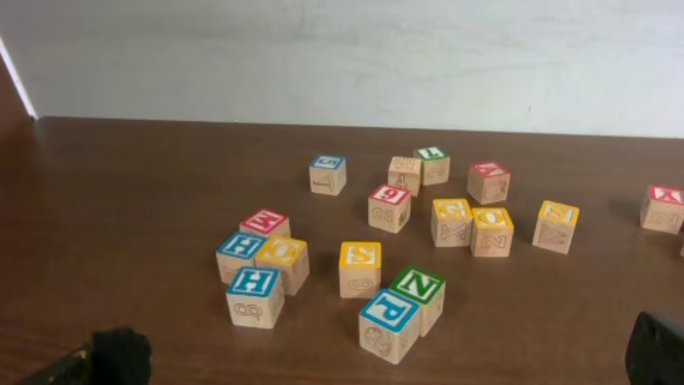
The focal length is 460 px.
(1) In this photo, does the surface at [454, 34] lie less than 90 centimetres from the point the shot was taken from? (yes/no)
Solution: Yes.
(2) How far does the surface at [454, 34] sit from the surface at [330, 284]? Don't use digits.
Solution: Thirty-six centimetres.
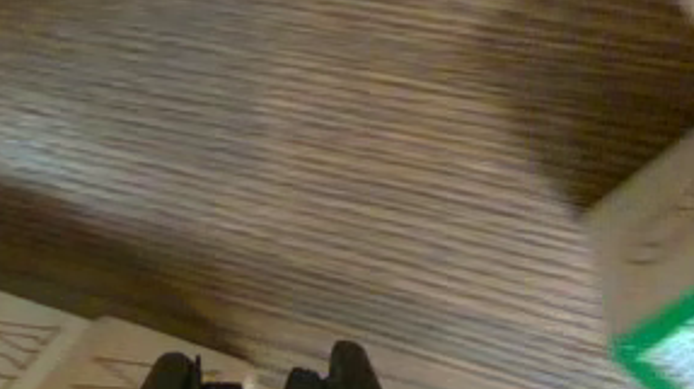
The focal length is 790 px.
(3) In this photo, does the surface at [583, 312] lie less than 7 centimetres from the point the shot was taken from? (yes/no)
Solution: No.
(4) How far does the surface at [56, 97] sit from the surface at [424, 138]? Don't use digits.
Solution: Six centimetres.
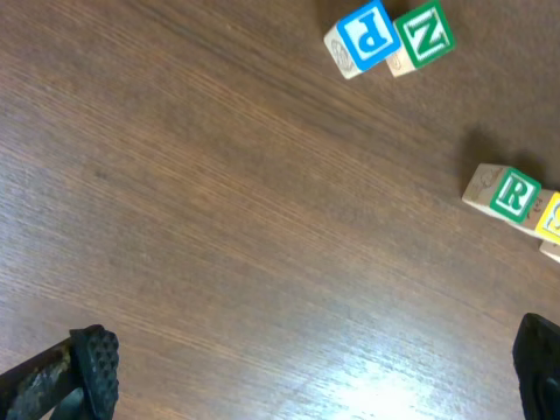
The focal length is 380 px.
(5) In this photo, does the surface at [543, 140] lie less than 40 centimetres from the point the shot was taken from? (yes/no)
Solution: Yes.
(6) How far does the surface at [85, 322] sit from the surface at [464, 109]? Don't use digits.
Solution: Twenty-nine centimetres.
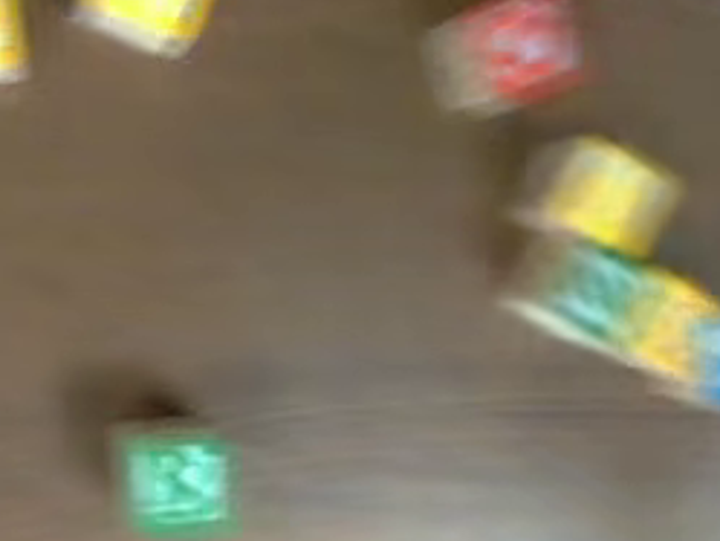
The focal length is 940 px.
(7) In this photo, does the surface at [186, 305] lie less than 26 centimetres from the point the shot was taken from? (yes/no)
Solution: No.
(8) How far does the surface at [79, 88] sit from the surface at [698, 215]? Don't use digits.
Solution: Twenty-four centimetres.
